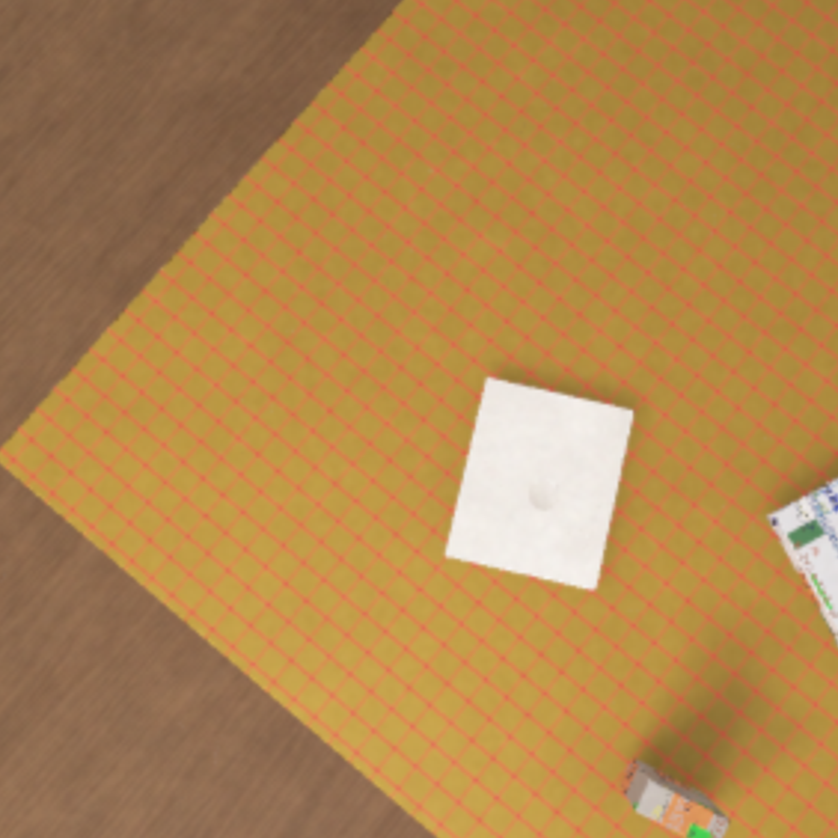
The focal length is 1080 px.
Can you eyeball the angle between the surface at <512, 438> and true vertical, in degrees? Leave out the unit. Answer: 90
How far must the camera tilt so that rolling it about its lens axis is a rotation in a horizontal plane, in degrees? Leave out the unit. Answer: 10
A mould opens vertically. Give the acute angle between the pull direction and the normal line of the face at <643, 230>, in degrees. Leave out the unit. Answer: 0
